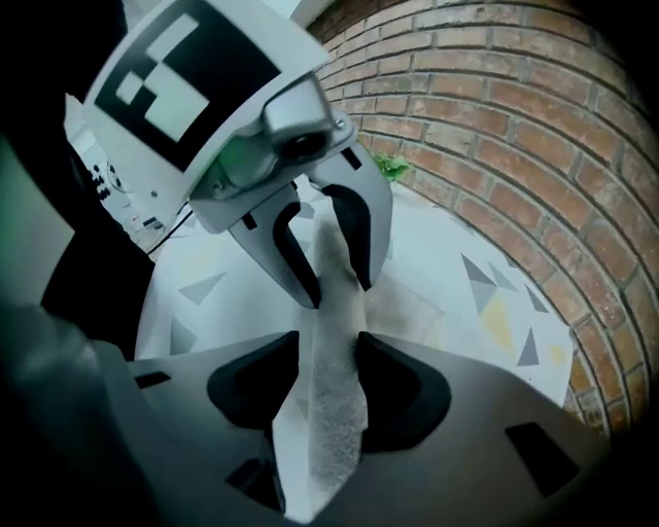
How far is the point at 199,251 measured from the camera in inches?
8.69

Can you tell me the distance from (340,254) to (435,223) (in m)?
0.24

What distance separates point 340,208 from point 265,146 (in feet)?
0.27

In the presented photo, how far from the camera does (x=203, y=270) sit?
193 mm

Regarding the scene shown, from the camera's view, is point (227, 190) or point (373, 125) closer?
point (227, 190)

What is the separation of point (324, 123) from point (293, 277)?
0.337ft

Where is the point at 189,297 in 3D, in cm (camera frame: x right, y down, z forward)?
(-18.6, 4.9, 16.0)

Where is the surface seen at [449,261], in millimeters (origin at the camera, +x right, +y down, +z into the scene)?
(180, 2, 205)

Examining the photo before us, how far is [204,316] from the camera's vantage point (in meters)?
0.14

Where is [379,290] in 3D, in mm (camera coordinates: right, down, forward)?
(55, 35, 173)

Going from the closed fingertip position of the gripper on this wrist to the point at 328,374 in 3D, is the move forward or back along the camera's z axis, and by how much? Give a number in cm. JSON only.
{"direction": "back", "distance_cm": 3.1}

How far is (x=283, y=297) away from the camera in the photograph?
16.8cm

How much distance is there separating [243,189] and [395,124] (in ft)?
1.48

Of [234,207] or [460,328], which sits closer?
[234,207]

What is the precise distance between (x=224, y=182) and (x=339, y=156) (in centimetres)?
7.6

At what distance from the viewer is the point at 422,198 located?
34.7 centimetres

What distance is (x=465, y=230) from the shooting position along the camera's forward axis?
262 mm

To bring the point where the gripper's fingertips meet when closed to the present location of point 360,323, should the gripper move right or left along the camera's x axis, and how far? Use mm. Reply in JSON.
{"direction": "right", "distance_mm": 27}

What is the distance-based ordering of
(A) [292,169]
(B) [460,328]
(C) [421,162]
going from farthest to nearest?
(C) [421,162] → (B) [460,328] → (A) [292,169]

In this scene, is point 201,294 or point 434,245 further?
point 434,245

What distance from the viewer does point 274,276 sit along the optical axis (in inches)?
4.66

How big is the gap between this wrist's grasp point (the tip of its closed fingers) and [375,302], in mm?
80

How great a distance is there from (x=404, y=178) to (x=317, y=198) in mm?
249

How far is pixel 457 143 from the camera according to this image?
21.6cm

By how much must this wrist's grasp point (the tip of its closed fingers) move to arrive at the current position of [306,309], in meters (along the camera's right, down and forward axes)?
(-0.019, -0.002, 0.052)

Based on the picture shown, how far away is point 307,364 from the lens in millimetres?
121

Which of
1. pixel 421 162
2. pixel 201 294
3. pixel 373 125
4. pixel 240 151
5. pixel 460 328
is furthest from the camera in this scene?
pixel 373 125
